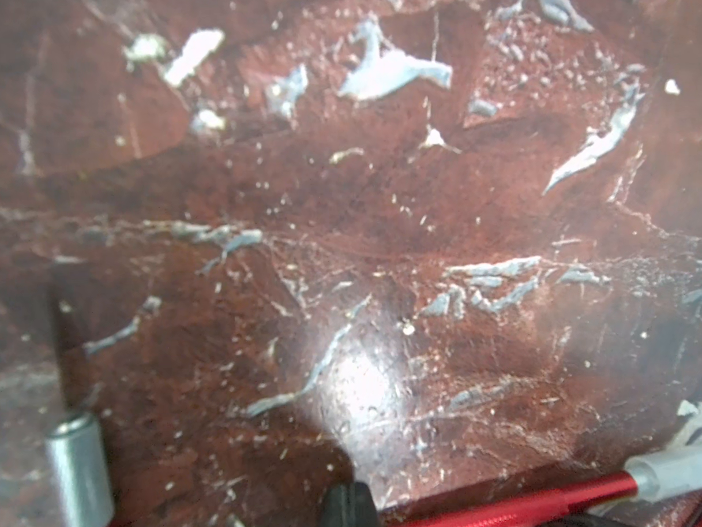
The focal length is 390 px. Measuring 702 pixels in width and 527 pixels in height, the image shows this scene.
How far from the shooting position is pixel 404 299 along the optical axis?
9.3 centimetres

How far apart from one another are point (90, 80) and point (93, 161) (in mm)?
13

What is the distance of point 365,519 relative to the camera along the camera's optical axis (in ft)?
0.254

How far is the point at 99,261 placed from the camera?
71 mm

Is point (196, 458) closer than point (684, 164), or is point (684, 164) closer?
point (196, 458)

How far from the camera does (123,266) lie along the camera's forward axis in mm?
72

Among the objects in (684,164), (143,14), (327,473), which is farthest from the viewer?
(684,164)

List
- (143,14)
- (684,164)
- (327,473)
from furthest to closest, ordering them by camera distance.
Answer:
(684,164) > (327,473) > (143,14)

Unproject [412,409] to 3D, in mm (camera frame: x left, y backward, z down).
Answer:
(-16, -99, 35)

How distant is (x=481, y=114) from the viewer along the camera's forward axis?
0.092m

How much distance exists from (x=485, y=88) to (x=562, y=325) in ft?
0.213

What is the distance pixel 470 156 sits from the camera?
93 millimetres

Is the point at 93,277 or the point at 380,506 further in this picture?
the point at 380,506

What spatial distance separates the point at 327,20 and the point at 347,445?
88 millimetres

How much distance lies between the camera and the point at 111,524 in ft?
0.246

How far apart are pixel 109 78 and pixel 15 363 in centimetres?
5.1

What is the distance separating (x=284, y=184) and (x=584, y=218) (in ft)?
0.270

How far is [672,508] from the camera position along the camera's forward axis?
0.472ft

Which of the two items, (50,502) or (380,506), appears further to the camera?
(380,506)

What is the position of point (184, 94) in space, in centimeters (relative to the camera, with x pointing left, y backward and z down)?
(3.1, -7.1, -2.9)

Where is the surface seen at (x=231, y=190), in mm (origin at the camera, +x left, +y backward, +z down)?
(24, -77, -13)

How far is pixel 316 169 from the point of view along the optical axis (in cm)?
8.1

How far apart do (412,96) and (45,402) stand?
93 mm
